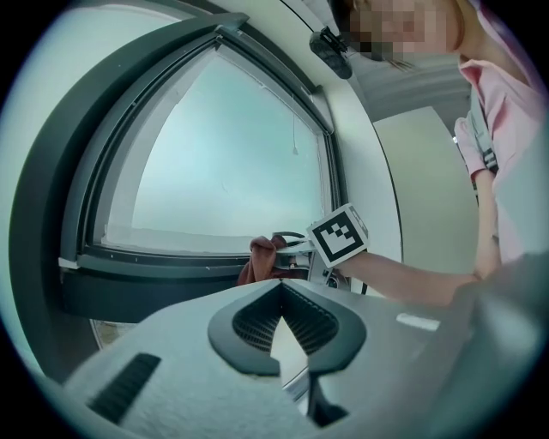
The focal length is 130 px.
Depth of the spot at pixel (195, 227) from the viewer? 242 mm
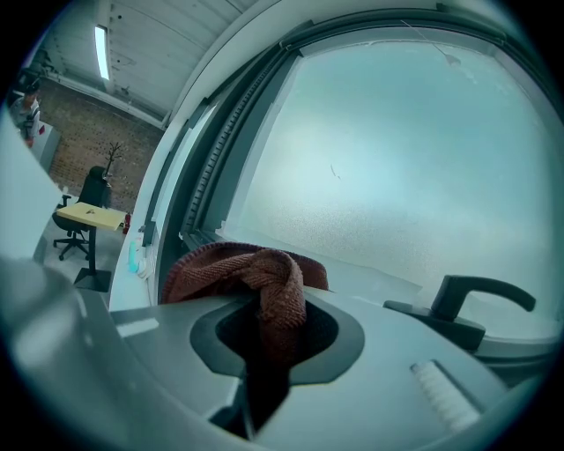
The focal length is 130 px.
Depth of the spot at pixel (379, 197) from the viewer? 139 mm
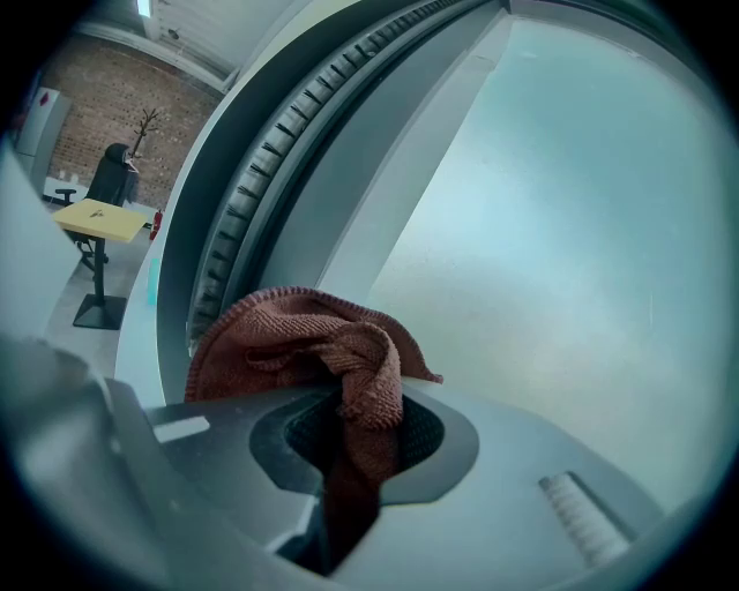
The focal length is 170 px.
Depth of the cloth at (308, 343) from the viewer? 83 mm
